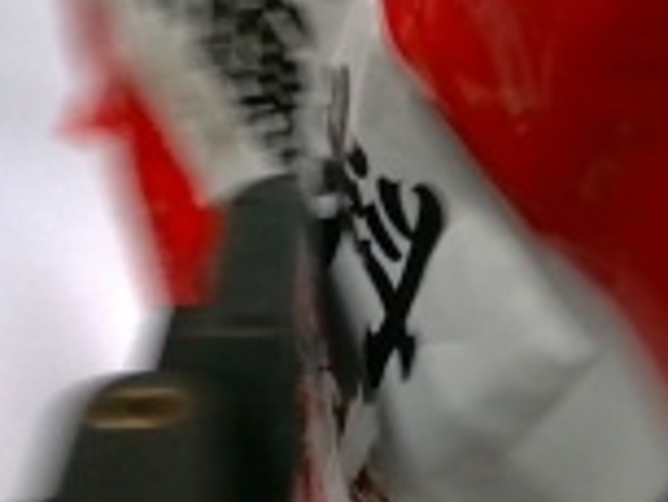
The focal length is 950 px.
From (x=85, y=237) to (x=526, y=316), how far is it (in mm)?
236

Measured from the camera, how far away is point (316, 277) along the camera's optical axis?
3.74 inches

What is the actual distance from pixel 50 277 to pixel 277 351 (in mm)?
210

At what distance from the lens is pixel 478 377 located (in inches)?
2.96

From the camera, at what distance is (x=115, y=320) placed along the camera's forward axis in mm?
266

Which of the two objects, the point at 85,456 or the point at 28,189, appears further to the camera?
the point at 28,189

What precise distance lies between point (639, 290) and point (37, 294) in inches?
9.39

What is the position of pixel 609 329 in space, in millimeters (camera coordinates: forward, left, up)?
(65, -19, -5)

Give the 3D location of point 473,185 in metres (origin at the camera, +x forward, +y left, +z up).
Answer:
(0.070, -0.010, 0.005)

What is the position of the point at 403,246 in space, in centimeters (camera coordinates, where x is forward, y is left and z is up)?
(8.0, -0.6, 0.0)

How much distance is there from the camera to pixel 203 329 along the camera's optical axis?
0.283 feet

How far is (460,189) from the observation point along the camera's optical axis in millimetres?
72

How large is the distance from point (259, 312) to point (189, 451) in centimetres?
2.0

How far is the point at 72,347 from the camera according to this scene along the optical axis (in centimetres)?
26.1

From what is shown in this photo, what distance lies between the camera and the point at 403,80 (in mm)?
75

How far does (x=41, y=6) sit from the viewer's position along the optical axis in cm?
37.2

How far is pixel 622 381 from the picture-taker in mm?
67

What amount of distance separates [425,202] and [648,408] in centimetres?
2.2

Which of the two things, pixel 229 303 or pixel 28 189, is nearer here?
pixel 229 303

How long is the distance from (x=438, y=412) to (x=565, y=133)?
30 millimetres
